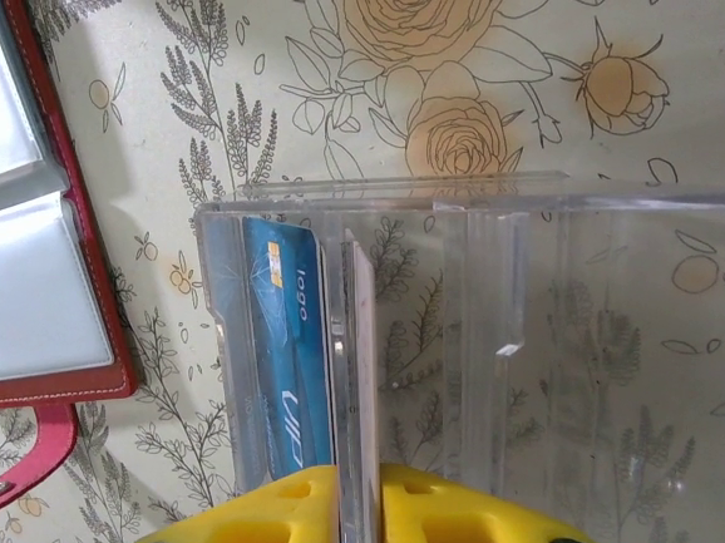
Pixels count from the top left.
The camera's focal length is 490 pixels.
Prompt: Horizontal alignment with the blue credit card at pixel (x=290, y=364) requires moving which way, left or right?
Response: left

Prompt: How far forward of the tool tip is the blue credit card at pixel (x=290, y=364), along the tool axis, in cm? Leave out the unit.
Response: 3.4

